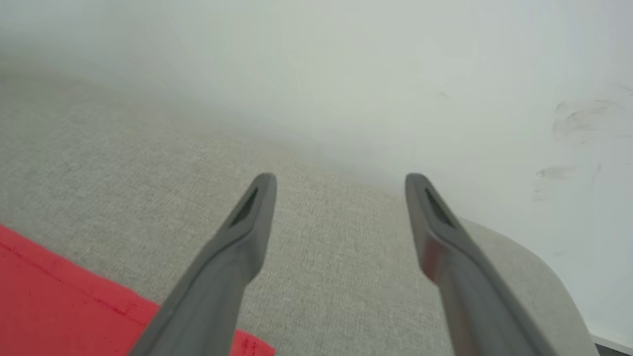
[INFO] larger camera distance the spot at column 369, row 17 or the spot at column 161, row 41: the spot at column 161, row 41
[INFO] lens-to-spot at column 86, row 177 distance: 25 cm
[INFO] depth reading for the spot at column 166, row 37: 49 cm
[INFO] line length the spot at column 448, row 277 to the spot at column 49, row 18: 71 cm
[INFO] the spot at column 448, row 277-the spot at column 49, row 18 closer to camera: the spot at column 448, row 277
